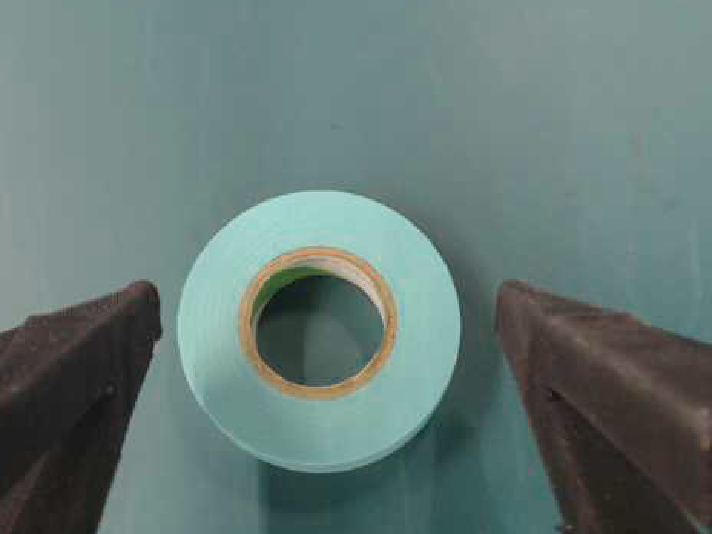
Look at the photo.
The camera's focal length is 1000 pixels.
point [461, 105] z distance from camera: 213 mm
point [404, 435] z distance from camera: 180 mm
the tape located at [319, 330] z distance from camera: 197 mm
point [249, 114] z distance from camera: 213 mm
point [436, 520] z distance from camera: 186 mm
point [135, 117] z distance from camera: 213 mm
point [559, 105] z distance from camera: 213 mm
